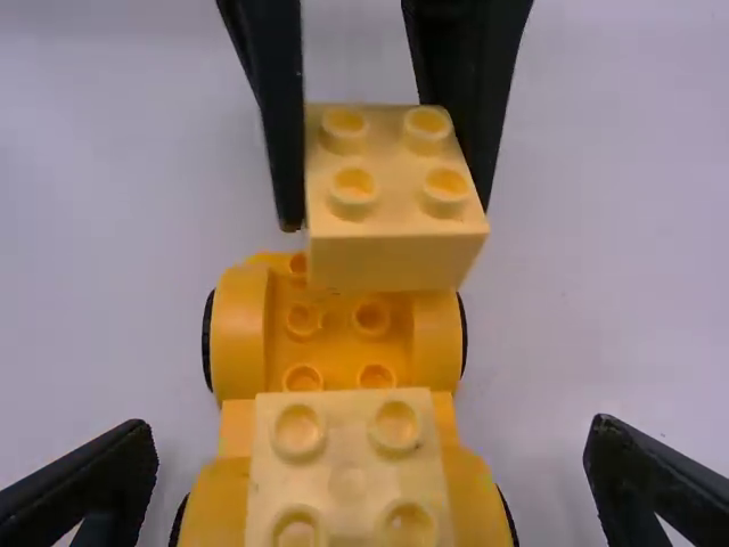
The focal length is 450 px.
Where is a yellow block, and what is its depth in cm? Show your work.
Position in the image: (347, 473)
Opposite edges: (251, 467), (442, 467)
Span in pixels = 442 - 251 = 191 px
True span ~ 3.1 cm
Distance from the camera = focal length * true span / span in pixels = 450 * 3.1 / 191 = 7.3 cm
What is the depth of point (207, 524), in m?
0.07
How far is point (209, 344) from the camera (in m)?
0.10
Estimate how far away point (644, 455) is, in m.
0.07
